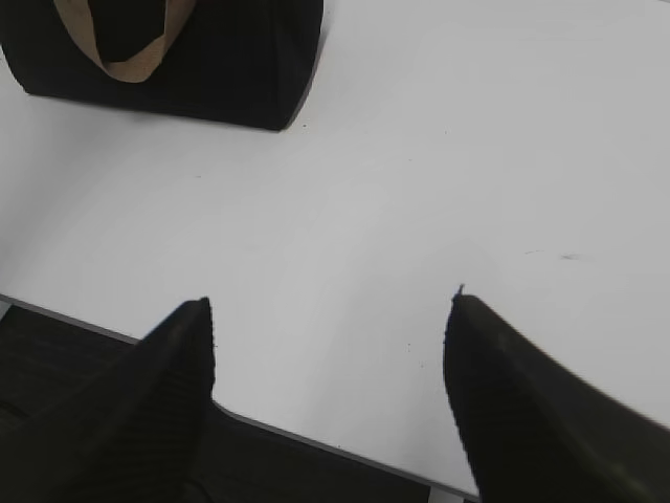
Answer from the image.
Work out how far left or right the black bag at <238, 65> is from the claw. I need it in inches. Left: 2.6 inches
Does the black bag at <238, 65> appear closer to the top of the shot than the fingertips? Yes
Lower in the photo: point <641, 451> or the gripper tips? Point <641, 451>
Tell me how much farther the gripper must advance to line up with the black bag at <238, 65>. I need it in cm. Around 32.0 centimeters
